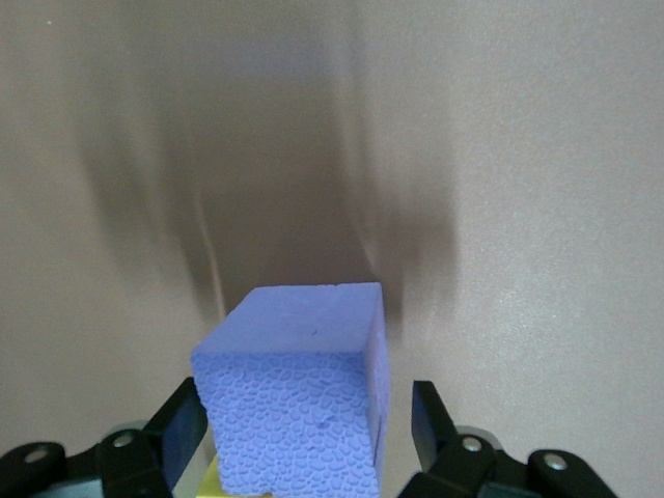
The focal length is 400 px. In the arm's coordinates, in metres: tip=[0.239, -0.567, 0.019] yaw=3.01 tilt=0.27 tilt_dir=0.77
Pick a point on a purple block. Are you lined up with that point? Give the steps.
Purple block: at (302, 416)
Where the gripper would land: (309, 405)
Gap right in the picture ~ 0.007 m
Gap up in the picture ~ 0.023 m (as if seen from straight overhead; perspective puts the point's pixel below the landing spot)
Picture right, in the arm's axes = (cos(yaw), sin(yaw)) = (cos(3.01), sin(3.01)) = (-0.991, 0.131)
Picture up, in the arm's axes = (-sin(yaw), cos(yaw)) = (-0.131, -0.991)
Move = gap right * picture right + gap up * picture up = 0.007 * (-0.991, 0.131) + 0.023 * (-0.131, -0.991) = (-0.010, -0.022) m
Goal = tip + move = (0.239, -0.567) + (-0.010, -0.022) = (0.229, -0.589) m
Length of the move = sqrt((-0.010)**2 + (-0.022)**2) = 0.024 m
Lined up (within 0.02 m)? 0.024 >= 0.02, so no
